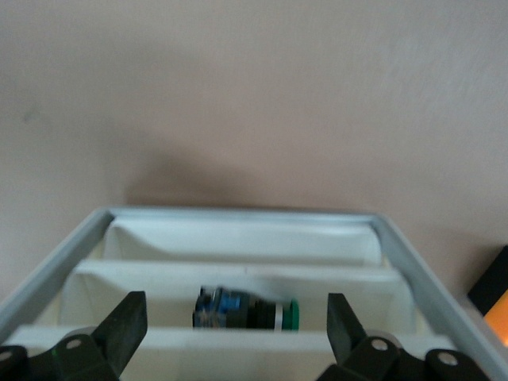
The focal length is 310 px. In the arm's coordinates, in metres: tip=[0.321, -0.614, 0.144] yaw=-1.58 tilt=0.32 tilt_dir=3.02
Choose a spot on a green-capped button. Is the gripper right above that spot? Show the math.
Green-capped button: at (245, 312)
Where the gripper would land: (251, 195)
Offset right in the image ~ 0.000 m
Offset up in the image ~ -0.044 m
Image right, in the arm's axes = (cos(yaw), sin(yaw)) = (cos(-1.58), sin(-1.58)) = (-0.009, -1.000)
Image up, in the arm's axes = (-sin(yaw), cos(yaw)) = (1.000, -0.009)
Move = offset right * image right + offset up * image up = 0.000 * (-0.009, -1.000) + (-0.044) * (1.000, -0.009) = (-0.044, 0.000) m
Target = tip + move = (0.321, -0.614) + (-0.044, 0.000) = (0.277, -0.614) m
Length of the move = sqrt((-0.044)**2 + 0.000**2) = 0.044 m
Lined up (within 0.02 m)? 0.044 >= 0.02, so no
